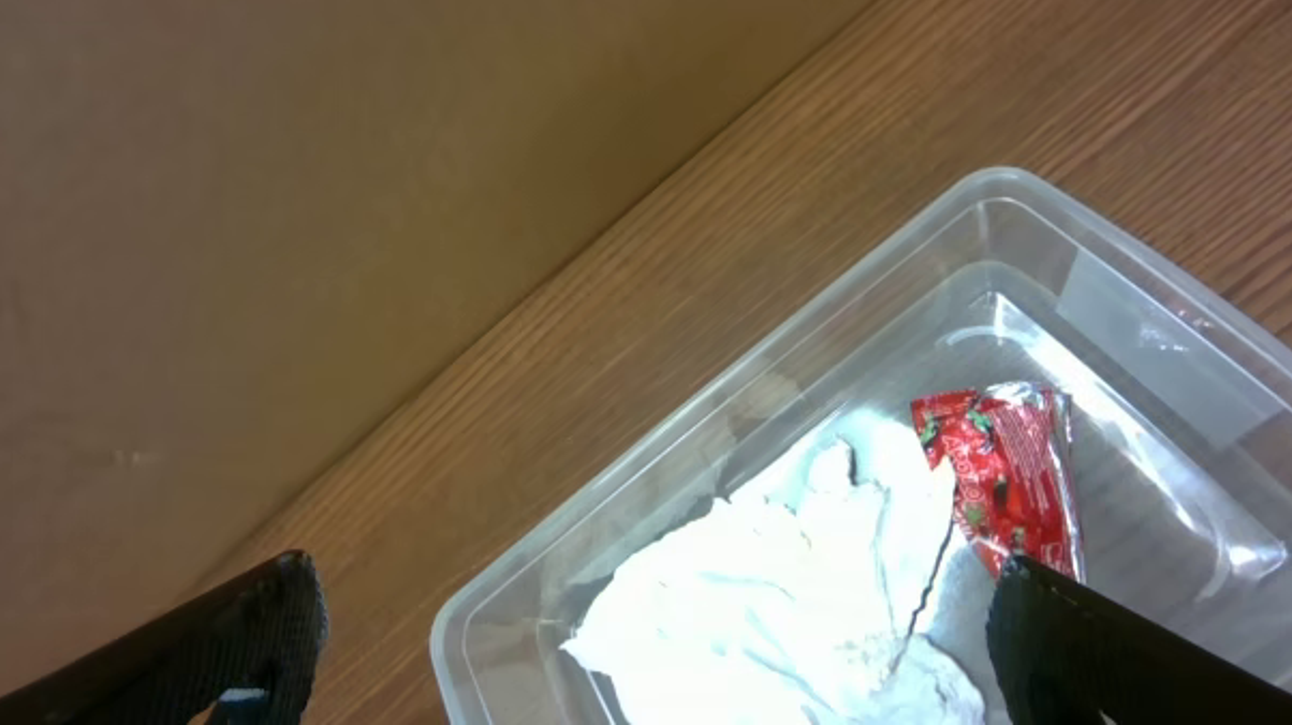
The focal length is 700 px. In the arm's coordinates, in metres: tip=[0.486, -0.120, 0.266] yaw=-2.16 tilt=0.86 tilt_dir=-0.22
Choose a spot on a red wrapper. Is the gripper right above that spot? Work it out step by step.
Red wrapper: pixel (994, 427)
Going straight down, the gripper lands at: (871, 596)
Gap right in the image: about 0.060 m
Gap up in the image: about 0.072 m
Image right, in the arm's axes = (cos(yaw), sin(yaw)) = (cos(-2.16), sin(-2.16)) = (-0.556, -0.831)
Image up, in the arm's axes = (-sin(yaw), cos(yaw)) = (0.831, -0.556)
Move = gap right * image right + gap up * image up = 0.060 * (-0.556, -0.831) + 0.072 * (0.831, -0.556) = (0.026, -0.090) m
Goal = tip + move = (0.486, -0.120) + (0.026, -0.090) = (0.512, -0.210) m
Length of the move = sqrt(0.026^2 + (-0.090)^2) = 0.094 m
Lined up (within 0.02 m)? 0.094 >= 0.02, so no
